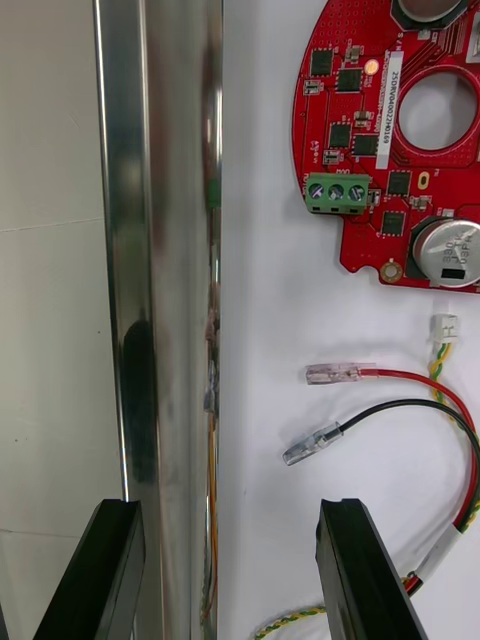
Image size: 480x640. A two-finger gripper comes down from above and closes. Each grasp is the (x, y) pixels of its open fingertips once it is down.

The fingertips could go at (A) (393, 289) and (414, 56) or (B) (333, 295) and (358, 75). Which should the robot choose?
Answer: B

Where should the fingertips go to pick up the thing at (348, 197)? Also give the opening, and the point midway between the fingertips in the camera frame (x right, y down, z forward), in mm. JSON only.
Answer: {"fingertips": [[326, 253], [351, 130]], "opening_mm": 33, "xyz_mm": [29, -34, 108]}

